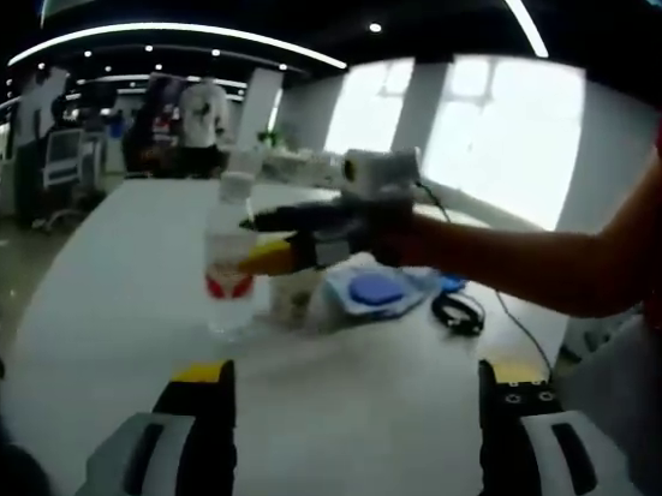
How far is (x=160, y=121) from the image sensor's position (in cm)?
227.2

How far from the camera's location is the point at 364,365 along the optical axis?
26.6cm

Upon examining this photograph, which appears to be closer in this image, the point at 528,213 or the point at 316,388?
the point at 316,388

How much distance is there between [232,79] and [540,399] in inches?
259.36

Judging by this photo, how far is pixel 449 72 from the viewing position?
238.4cm

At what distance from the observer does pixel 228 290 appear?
0.753 feet

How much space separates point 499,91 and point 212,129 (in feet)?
10.070

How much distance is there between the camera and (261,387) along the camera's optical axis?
21.1 centimetres

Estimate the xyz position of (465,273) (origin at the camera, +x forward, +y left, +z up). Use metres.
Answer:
(0.250, -0.146, -0.027)

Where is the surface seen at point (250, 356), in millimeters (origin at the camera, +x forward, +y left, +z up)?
(244, 87, -113)

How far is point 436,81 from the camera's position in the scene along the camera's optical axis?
8.423 ft

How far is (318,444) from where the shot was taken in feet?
0.540

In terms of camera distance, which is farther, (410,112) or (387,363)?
(410,112)

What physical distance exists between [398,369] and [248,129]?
228.29 inches

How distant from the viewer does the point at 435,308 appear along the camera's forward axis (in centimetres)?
40.8

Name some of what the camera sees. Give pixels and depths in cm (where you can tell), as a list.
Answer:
- white wrapper (375,292): 40.8 cm
- bottle (230,262): 21.8 cm
- black coiled cable (457,314)

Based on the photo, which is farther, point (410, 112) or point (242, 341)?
point (410, 112)

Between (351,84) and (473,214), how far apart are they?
328.8 centimetres
